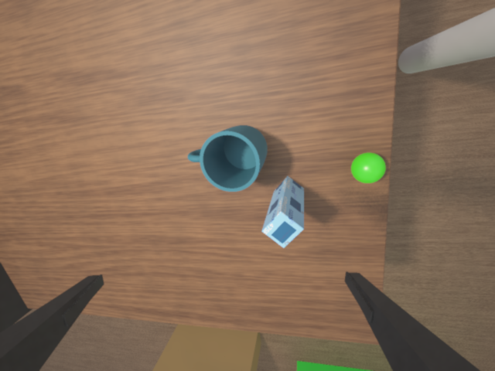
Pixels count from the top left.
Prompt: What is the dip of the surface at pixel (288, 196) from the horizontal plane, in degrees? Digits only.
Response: 90

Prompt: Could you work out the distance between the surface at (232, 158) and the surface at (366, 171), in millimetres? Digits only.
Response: 203

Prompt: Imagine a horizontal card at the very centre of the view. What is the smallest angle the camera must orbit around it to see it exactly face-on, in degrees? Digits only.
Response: 24

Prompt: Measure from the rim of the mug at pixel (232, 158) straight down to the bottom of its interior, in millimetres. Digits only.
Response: 84

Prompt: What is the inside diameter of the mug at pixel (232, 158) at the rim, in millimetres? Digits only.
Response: 72

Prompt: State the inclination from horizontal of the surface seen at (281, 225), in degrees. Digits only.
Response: 0

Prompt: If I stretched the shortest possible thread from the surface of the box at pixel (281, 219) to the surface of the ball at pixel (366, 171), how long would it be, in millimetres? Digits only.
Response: 76

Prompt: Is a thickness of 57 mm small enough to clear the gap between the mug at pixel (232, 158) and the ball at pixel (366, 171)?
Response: Yes.

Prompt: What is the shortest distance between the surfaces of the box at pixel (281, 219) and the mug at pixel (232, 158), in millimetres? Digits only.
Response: 43

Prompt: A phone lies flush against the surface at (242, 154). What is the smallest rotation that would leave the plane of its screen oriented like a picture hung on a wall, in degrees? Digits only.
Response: 90

